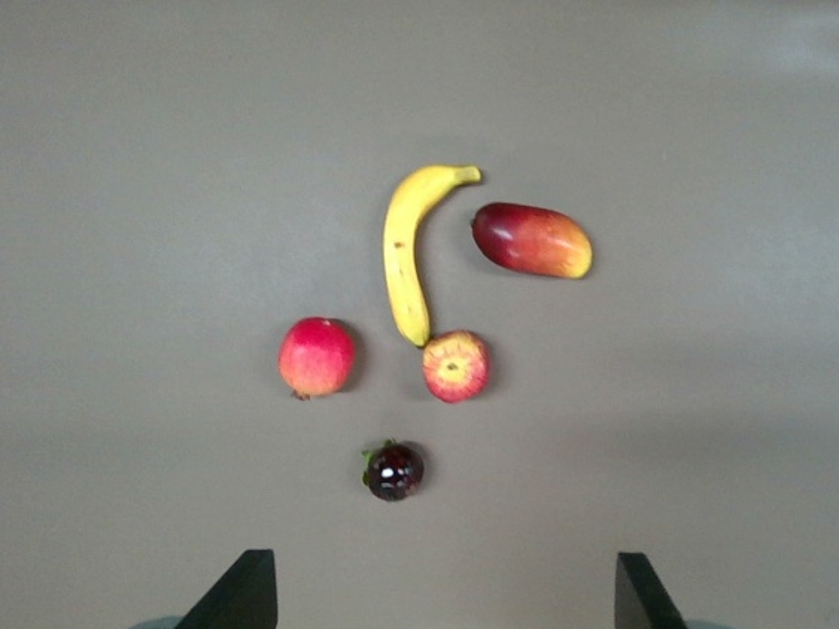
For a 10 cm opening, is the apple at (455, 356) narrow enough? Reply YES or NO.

YES

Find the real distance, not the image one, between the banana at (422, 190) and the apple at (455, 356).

17.1 cm

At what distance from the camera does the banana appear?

57.7 cm

